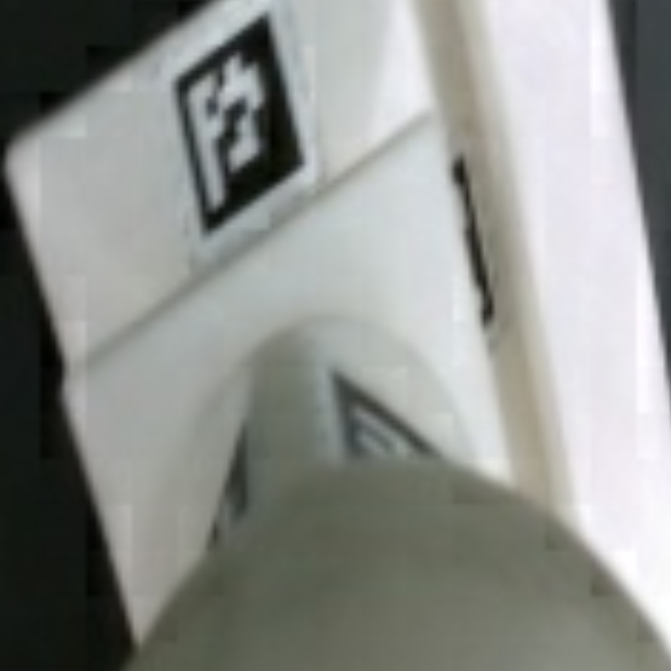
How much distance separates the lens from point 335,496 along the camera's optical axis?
71 mm

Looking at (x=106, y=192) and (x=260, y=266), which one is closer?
(x=260, y=266)

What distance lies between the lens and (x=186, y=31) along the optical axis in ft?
0.56

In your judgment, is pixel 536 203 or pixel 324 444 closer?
pixel 324 444

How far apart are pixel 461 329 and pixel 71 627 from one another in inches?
4.16

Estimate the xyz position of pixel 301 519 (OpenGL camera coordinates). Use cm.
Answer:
(-0.3, -0.8, -7.0)

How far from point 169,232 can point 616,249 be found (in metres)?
0.08

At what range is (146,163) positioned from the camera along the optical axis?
16.9 cm

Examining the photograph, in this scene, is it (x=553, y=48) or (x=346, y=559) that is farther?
(x=553, y=48)

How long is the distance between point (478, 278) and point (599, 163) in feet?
0.10

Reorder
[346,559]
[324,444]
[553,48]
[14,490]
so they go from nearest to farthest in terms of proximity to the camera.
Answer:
[346,559] → [324,444] → [553,48] → [14,490]

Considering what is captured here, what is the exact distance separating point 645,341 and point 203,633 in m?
0.12

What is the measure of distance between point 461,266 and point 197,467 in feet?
0.13

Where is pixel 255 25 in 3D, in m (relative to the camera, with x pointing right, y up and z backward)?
(-0.015, 0.033, -0.169)

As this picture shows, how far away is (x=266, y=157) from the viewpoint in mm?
165

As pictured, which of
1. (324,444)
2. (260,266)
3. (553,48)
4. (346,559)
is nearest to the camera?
(346,559)

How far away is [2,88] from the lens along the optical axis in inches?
6.91

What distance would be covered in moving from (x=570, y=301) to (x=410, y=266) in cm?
5.0

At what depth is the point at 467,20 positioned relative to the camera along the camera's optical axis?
16.7 cm

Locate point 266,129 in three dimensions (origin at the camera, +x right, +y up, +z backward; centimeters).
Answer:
(-1.3, 2.1, -16.6)

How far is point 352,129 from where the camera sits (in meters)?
0.17

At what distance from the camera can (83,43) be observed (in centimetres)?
17.6

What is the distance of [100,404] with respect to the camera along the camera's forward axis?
126 mm
